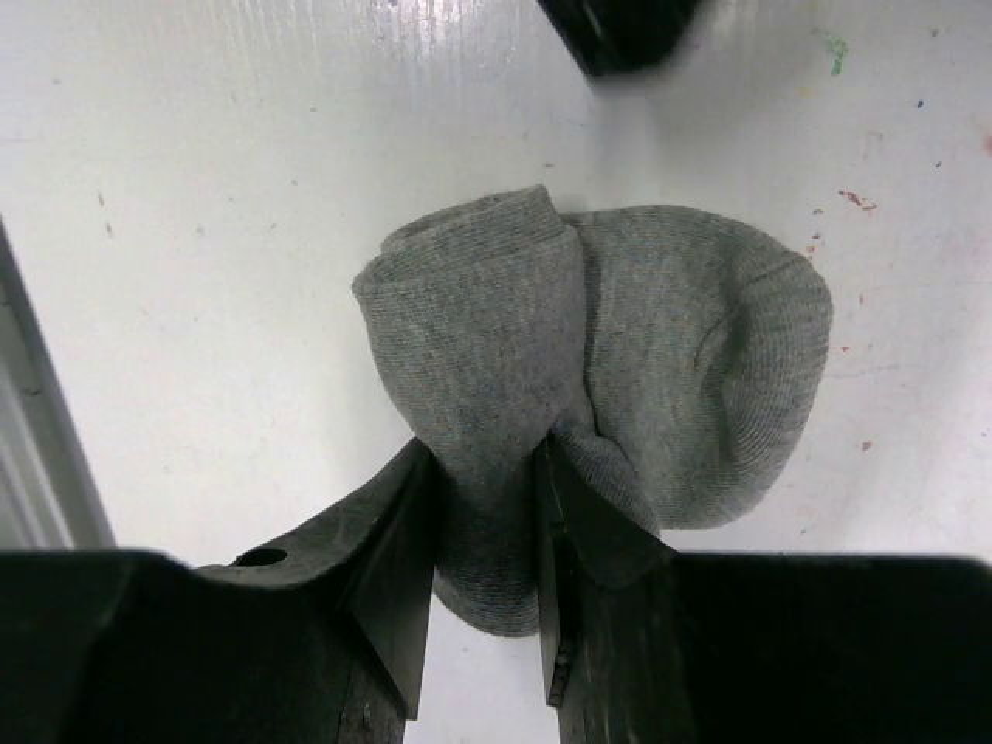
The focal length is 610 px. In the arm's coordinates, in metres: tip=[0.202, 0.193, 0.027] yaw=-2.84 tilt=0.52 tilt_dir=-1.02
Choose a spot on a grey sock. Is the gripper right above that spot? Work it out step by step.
Grey sock: at (620, 357)
Spot straight below the gripper: (486, 444)
Offset right in the picture ≈ 0.031 m
Offset up in the picture ≈ 0.023 m
Picture right, in the arm's axes = (cos(yaw), sin(yaw)) = (cos(-2.84), sin(-2.84)) = (-0.955, -0.297)
Picture up, in the arm's axes = (-sin(yaw), cos(yaw)) = (0.297, -0.955)
Move = offset right * picture right + offset up * picture up = 0.031 * (-0.955, -0.297) + 0.023 * (0.297, -0.955) = (-0.023, -0.031) m
Goal = tip + move = (0.202, 0.193) + (-0.023, -0.031) = (0.179, 0.162) m
Length of the move = sqrt((-0.023)^2 + (-0.031)^2) = 0.039 m
Lined up (within 0.02 m)? 0.039 >= 0.02, so no
